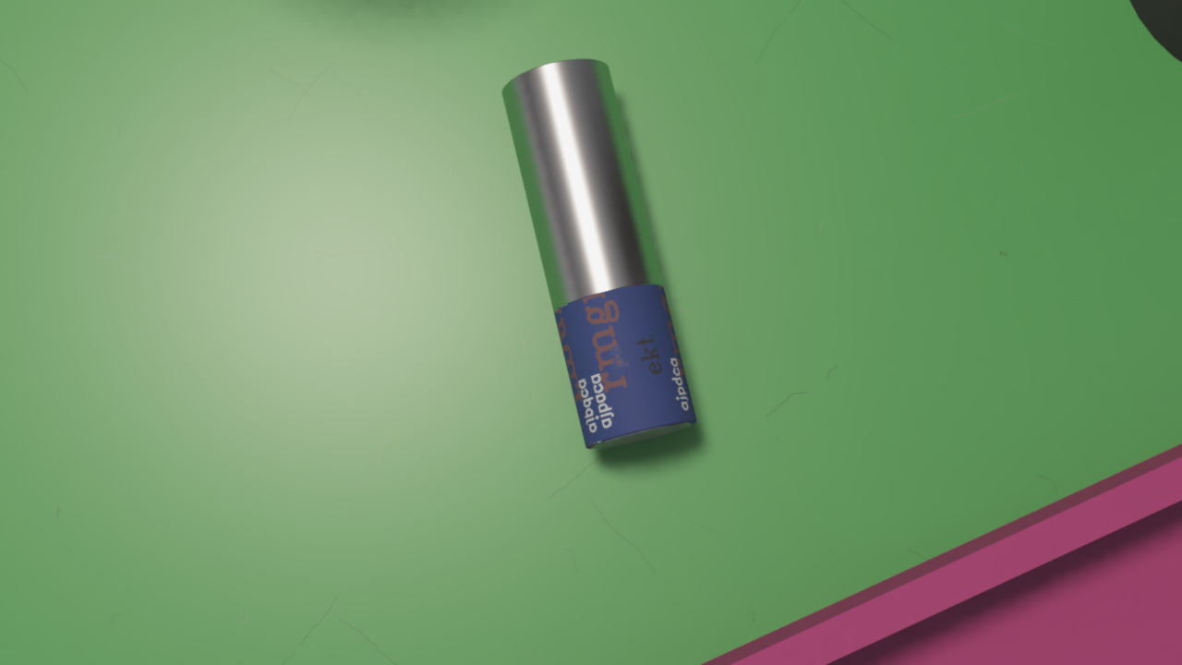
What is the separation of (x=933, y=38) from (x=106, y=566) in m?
0.19

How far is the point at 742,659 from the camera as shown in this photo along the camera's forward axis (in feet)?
0.83

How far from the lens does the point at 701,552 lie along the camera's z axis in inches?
10.98

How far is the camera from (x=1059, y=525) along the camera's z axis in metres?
0.26

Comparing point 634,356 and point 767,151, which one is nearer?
point 634,356

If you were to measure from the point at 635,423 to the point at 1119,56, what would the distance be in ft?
0.41

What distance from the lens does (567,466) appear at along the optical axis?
28.1 centimetres

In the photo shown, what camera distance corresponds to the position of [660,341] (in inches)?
10.50

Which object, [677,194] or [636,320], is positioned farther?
[677,194]

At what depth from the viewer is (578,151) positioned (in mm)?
269

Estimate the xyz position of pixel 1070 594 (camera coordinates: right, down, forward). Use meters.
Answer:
(0.089, 0.049, 0.275)

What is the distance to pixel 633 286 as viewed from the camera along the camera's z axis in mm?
266

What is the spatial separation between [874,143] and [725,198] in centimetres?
3.2

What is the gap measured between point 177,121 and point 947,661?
0.18 m

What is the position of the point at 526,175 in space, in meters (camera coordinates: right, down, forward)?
(-0.012, -0.029, 0.275)

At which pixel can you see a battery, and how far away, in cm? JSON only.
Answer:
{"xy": [597, 254], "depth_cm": 26.6}

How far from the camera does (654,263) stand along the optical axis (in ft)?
0.89
